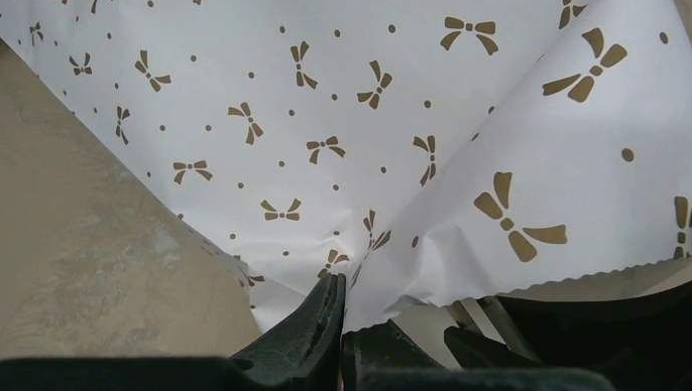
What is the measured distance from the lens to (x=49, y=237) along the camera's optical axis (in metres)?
0.342

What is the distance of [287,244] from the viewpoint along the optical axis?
19.0cm

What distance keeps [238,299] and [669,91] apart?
0.974 ft

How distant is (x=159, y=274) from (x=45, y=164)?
123 millimetres

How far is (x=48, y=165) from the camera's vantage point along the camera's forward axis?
0.344m

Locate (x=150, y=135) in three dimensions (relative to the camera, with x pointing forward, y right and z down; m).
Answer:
(0.206, -0.090, -0.028)

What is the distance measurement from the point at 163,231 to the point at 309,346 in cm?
28.4

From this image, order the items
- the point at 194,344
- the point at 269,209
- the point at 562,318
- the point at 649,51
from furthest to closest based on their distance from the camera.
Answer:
1. the point at 194,344
2. the point at 269,209
3. the point at 562,318
4. the point at 649,51

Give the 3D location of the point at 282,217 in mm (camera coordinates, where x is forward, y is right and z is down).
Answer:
(190, -27, 10)

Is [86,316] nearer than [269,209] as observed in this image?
No

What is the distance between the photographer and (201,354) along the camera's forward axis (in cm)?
33.0

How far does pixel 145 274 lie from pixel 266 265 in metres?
0.187

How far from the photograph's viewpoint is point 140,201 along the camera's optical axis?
0.337 meters

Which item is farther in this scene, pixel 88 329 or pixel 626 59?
pixel 88 329

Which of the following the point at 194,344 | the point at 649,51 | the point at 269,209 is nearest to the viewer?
the point at 649,51

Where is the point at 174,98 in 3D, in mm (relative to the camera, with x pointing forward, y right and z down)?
(199, -77, -43)

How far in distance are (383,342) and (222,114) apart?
0.139 m

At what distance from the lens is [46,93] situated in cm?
34.6

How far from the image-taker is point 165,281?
0.334 meters

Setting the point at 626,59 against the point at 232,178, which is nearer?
the point at 626,59

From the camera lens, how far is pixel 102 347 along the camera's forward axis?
0.335 metres

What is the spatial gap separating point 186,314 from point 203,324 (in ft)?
0.050

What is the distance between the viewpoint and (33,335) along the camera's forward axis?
0.340 m
